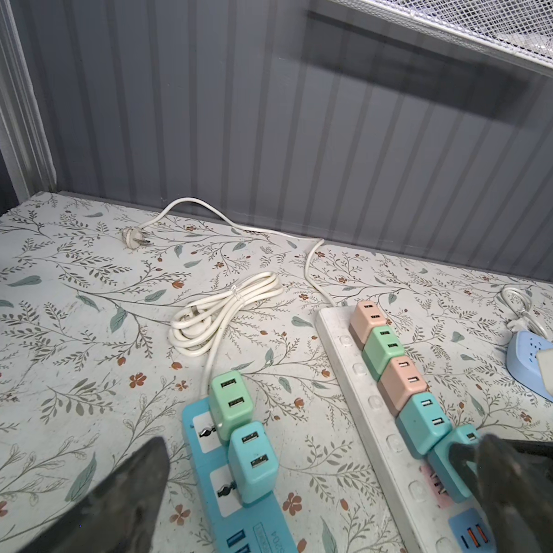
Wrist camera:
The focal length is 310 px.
If a robot that mixes up left and right were told to grab the one on the right in this view, which of the plug near [452, 479] or the blue power strip near [257, 522] would it grab?
(A) the plug (B) the blue power strip
(B) the blue power strip
Shifting the blue power strip near [257, 522] which way, right or left in the camera view, would widen the horizontal gap between it and the plug near [452, 479]?
(A) left (B) right
(A) left
